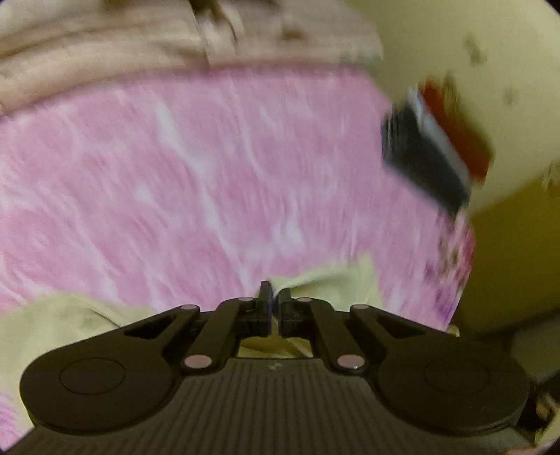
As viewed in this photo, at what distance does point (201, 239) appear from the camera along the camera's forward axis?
0.968ft

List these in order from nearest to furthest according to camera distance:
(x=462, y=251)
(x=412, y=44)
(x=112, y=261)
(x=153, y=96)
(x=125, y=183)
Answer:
1. (x=112, y=261)
2. (x=125, y=183)
3. (x=153, y=96)
4. (x=462, y=251)
5. (x=412, y=44)

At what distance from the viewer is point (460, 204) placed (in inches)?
24.17

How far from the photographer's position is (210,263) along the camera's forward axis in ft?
0.94

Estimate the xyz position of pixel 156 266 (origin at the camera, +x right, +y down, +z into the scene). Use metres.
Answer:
(-0.131, 0.045, 0.258)

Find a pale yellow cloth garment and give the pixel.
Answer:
(335,280)

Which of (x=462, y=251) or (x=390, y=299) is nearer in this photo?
(x=390, y=299)

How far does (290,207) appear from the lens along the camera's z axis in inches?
14.80

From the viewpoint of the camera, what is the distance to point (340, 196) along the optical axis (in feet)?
1.45

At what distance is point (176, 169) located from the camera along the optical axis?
0.32 meters

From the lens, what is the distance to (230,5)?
1.225ft

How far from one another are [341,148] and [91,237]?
0.47 meters

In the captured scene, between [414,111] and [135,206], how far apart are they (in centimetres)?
65.1

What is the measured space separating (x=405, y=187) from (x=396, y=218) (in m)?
0.13

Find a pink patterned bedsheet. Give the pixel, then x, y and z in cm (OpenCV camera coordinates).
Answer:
(210, 175), at (-9.1, -6.9, 34.0)

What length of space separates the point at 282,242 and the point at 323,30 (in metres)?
0.59

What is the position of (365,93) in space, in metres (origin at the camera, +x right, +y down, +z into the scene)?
(0.279, -0.420, 0.715)

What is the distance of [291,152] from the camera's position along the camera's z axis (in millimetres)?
435

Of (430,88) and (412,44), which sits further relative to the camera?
(412,44)
